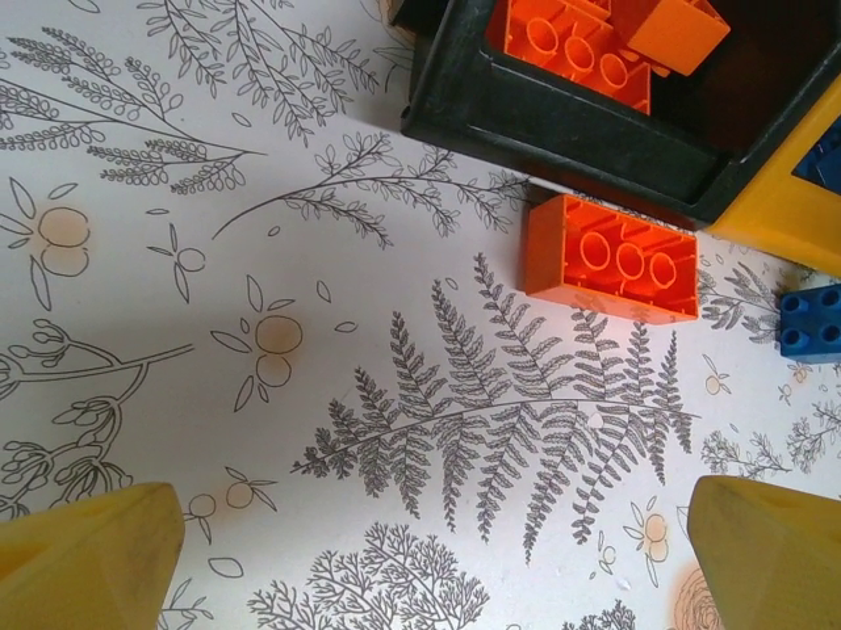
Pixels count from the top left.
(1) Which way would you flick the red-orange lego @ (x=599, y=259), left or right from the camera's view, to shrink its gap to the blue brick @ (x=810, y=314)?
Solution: Right.
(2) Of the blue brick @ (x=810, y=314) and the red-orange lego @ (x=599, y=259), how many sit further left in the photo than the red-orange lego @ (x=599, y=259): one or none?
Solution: None.
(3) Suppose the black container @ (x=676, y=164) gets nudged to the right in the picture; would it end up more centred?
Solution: No.
